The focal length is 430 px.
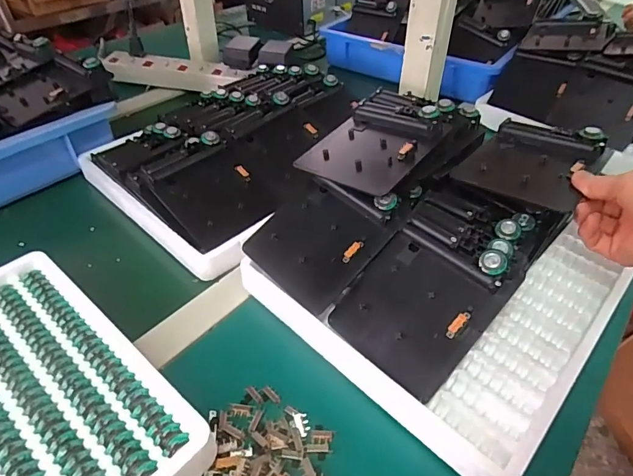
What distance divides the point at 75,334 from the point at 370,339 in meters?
0.248

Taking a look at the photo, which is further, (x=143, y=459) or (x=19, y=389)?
(x=19, y=389)

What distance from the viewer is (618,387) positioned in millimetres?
922

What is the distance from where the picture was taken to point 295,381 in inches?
14.29

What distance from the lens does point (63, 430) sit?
0.985 ft

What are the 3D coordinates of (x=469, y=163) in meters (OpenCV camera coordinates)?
(0.156, -0.075, 0.430)

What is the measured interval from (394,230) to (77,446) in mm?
292

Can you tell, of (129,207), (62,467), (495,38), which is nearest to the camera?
(62,467)

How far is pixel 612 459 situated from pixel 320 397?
107.6 centimetres

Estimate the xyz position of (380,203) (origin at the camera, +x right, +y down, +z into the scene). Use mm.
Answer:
(59, -31, 386)

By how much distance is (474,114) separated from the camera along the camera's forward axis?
18.70 inches

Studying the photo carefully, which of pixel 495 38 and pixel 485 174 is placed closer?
pixel 485 174

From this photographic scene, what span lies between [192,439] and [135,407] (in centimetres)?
5.3

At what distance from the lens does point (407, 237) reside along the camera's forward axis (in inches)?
15.12

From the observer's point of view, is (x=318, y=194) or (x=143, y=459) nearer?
(x=143, y=459)

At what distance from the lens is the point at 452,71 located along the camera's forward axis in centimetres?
73.5

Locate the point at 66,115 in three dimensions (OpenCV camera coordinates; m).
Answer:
(-0.318, -0.156, 0.554)

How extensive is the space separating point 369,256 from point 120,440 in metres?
0.235

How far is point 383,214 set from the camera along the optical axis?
385 millimetres

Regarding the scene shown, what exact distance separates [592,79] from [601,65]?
0.82 inches

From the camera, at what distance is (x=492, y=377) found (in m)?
0.348

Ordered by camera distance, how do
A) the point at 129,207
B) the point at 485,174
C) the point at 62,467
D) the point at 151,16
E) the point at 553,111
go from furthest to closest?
1. the point at 151,16
2. the point at 553,111
3. the point at 129,207
4. the point at 485,174
5. the point at 62,467

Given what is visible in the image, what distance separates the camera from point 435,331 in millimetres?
333
